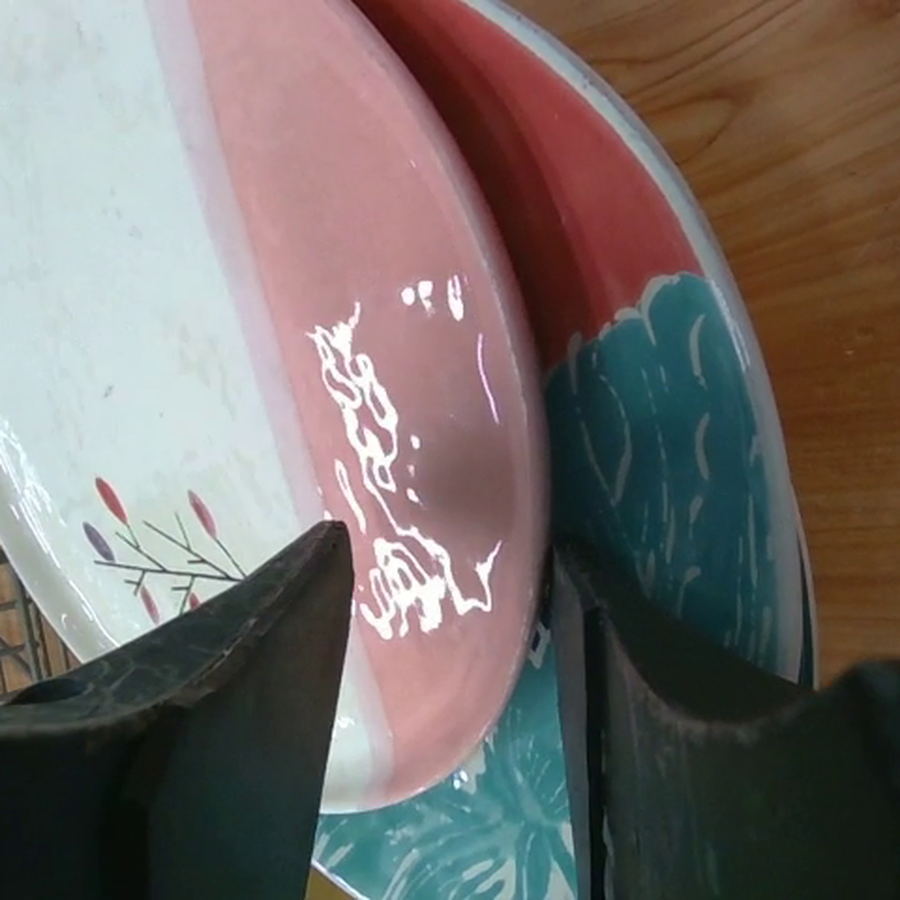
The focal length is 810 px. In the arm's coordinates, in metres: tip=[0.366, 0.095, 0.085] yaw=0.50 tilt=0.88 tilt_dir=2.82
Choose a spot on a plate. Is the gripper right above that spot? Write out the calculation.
Plate: at (220, 300)
Where the gripper would land: (447, 542)
Gap right in the image ≈ -0.055 m
Gap up in the image ≈ 0.043 m
Image right, in the arm's axes = (cos(yaw), sin(yaw)) = (cos(0.50), sin(0.50)) = (0.878, 0.479)
Image up, in the arm's axes = (-sin(yaw), cos(yaw)) = (-0.479, 0.878)
Move = gap right · image right + gap up · image up = -0.055 · (0.878, 0.479) + 0.043 · (-0.479, 0.878) = (-0.069, 0.011) m
New position = tip + move = (0.366, 0.095) + (-0.069, 0.011) = (0.297, 0.106) m
Length of the move = √((-0.069)² + 0.011²) = 0.070 m
Lined up (within 0.02 m)? 0.070 ≥ 0.02, so no
